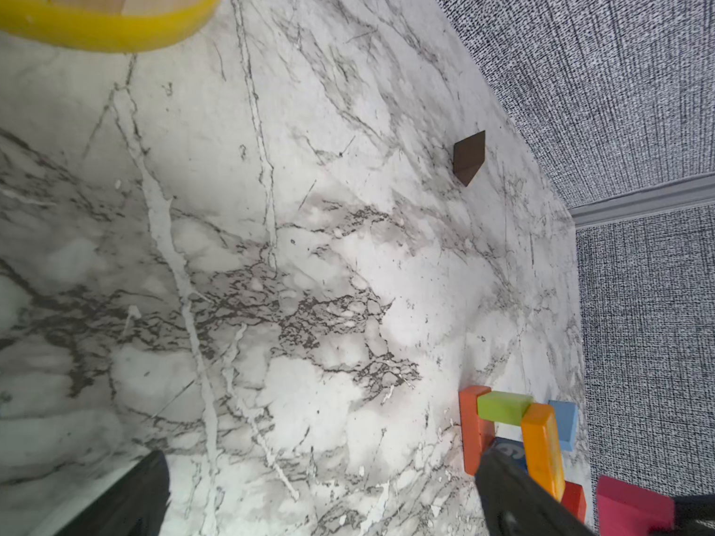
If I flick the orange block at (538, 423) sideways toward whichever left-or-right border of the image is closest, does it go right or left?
right
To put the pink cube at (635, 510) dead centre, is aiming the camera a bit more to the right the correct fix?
yes
